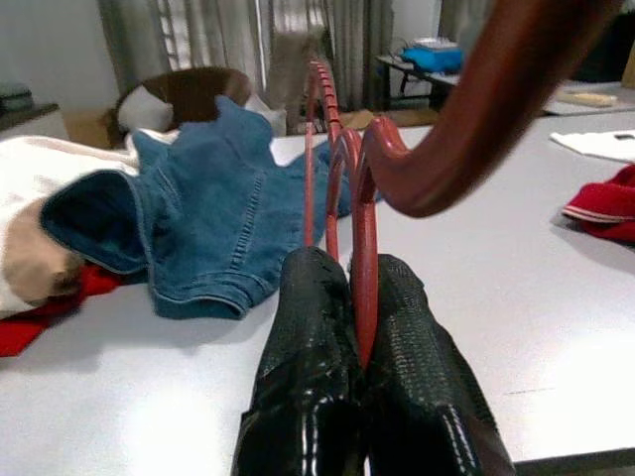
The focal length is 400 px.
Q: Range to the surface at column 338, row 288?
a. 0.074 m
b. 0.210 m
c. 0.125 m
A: a
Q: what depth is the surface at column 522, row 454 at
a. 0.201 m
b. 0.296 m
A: a
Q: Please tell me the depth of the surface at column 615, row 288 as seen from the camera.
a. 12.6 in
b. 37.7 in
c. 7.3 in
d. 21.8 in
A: a
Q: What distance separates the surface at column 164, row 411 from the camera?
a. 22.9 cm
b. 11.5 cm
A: a
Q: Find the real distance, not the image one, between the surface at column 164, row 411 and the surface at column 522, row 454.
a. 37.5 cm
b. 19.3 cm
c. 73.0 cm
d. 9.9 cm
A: b
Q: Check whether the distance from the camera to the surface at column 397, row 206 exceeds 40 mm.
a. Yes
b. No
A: a
